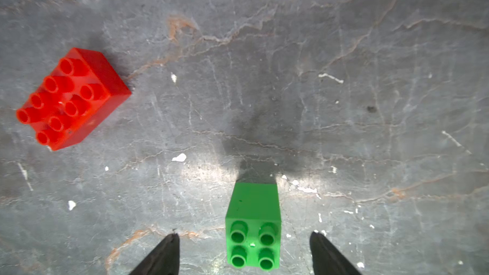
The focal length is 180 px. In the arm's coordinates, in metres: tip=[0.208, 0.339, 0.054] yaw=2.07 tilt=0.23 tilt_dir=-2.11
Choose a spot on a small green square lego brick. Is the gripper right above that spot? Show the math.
Small green square lego brick: pixel (253, 230)
Where the gripper would land: (248, 235)
Error right in the picture ~ 0.003 m
Error up in the picture ~ 0.001 m
Picture right, in the arm's axes = (cos(yaw), sin(yaw)) = (cos(2.07), sin(2.07)) = (-0.479, 0.878)
Picture up, in the arm's axes = (-sin(yaw), cos(yaw)) = (-0.878, -0.479)
Move = error right * picture right + error up * picture up = 0.003 * (-0.479, 0.878) + 0.001 * (-0.878, -0.479) = (-0.002, 0.002) m
Target = tip + move = (0.208, 0.339) + (-0.002, 0.002) = (0.206, 0.341) m
Distance to move = sqrt((-0.002)**2 + 0.002**2) = 0.003 m
Lined up (within 0.02 m)? 0.003 < 0.02, so yes
